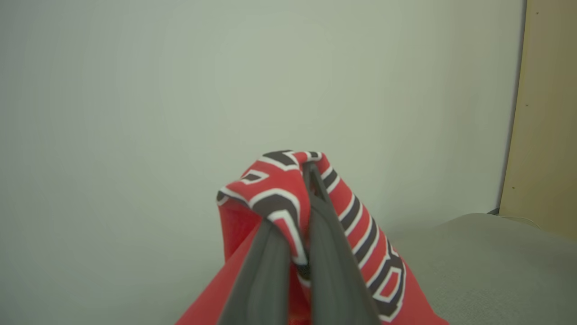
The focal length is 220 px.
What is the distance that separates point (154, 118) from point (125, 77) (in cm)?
9.5

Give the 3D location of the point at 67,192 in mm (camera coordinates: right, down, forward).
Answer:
(-495, 29, 480)

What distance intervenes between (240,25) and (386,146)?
1.694ft

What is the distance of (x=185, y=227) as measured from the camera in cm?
54.7

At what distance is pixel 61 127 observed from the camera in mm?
445

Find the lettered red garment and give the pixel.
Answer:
(274,192)

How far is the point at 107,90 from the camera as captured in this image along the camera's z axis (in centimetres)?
45.3

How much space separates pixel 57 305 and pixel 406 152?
41.66 inches

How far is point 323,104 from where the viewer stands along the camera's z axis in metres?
0.600

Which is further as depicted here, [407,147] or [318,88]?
[407,147]

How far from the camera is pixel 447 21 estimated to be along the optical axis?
0.619 m

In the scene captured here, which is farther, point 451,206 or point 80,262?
point 451,206

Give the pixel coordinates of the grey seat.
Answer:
[487,252]

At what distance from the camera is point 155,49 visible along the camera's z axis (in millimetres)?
460

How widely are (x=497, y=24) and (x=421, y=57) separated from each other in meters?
0.322

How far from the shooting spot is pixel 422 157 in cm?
74.1

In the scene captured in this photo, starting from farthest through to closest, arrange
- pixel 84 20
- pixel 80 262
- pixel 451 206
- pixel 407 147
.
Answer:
pixel 451 206 > pixel 407 147 > pixel 80 262 > pixel 84 20

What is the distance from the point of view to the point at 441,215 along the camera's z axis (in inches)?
33.52

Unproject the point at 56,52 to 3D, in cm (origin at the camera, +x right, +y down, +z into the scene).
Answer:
(-45.3, -24.9, 40.6)
